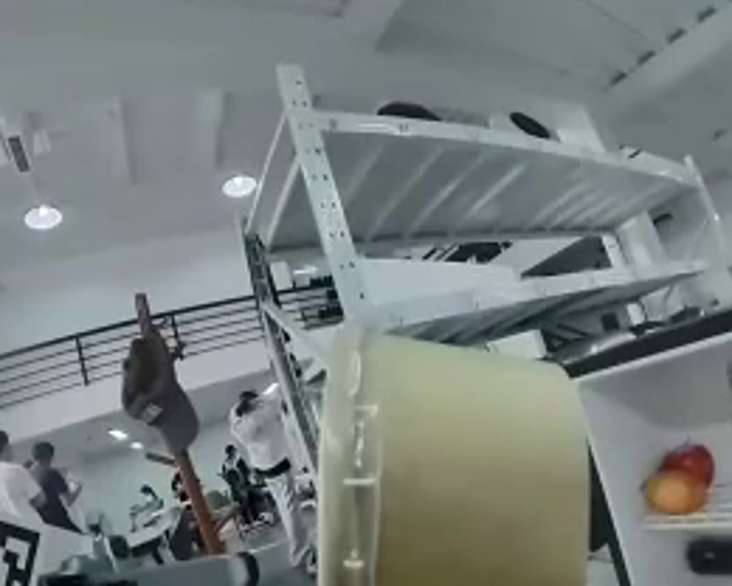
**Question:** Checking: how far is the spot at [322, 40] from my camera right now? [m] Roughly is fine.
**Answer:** 1.75 m

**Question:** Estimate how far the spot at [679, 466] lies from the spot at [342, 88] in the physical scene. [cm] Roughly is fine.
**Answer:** 182 cm

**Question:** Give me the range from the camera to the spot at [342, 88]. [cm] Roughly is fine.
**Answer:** 181 cm

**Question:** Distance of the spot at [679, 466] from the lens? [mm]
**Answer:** 480 mm

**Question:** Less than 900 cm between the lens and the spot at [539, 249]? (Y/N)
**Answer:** Y

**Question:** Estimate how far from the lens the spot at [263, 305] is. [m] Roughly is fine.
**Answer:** 1.29 m

